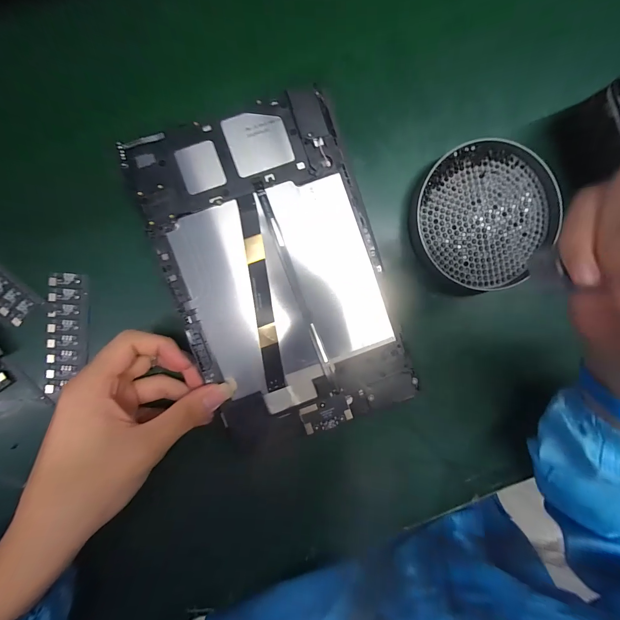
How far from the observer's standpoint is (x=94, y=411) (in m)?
0.197

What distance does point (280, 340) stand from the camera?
235mm

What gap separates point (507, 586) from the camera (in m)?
0.230

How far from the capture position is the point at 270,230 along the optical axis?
0.751 feet

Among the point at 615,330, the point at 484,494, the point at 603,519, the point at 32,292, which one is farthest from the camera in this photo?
the point at 484,494

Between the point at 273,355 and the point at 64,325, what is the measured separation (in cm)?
17.2

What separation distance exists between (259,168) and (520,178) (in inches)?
8.31

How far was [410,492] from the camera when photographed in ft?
0.920

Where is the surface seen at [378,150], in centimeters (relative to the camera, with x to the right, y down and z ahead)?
(5.7, -13.4, 26.1)

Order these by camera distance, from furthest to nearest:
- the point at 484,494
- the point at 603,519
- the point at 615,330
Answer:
the point at 484,494, the point at 603,519, the point at 615,330

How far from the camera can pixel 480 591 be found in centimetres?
23.5

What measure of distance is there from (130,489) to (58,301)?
15.7 centimetres

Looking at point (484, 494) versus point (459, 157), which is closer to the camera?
point (459, 157)

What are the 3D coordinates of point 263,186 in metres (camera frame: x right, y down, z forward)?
(-0.034, -0.090, 0.227)

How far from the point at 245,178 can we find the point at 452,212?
167mm

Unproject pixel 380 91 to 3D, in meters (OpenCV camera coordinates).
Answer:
(0.060, -0.185, 0.264)

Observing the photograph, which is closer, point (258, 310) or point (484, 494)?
point (258, 310)

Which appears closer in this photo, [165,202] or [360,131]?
[165,202]

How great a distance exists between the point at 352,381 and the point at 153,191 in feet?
0.660

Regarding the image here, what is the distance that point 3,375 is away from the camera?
0.250 meters

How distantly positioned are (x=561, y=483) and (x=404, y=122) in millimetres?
307

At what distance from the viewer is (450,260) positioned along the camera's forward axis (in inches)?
10.09

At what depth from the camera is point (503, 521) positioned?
0.388 m
